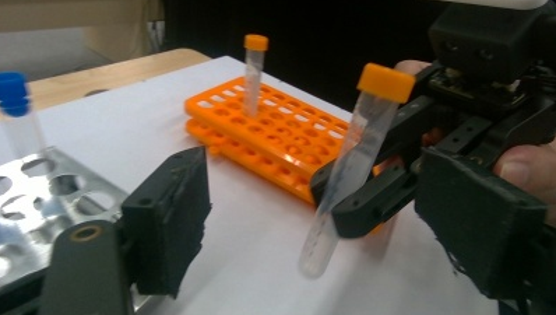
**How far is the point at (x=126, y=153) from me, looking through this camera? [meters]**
About 0.317 m.

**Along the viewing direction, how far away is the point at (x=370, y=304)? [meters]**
About 0.243 m.

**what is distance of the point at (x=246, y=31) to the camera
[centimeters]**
About 128.9 cm.

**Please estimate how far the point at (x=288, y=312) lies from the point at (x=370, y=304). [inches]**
About 2.8 in.

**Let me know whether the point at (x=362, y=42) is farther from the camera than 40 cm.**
Yes.

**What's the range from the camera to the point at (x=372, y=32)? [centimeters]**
About 99.7 cm.

